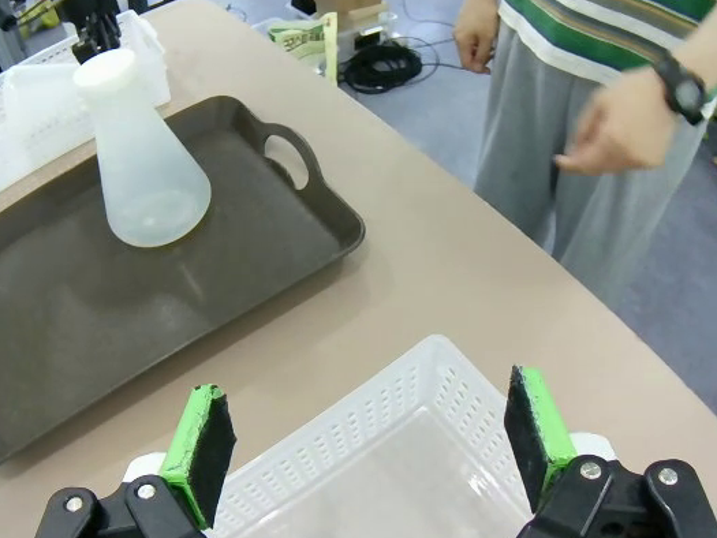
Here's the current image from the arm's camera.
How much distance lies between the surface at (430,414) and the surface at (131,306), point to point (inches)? That's roughly 10.4 inches.
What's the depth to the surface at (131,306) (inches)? It's 15.6 inches away.
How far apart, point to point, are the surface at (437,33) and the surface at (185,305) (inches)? About 94.3 inches apart.
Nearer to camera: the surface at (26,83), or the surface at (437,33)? I'd say the surface at (26,83).
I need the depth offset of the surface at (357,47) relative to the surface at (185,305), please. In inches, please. By about 67.6 inches.
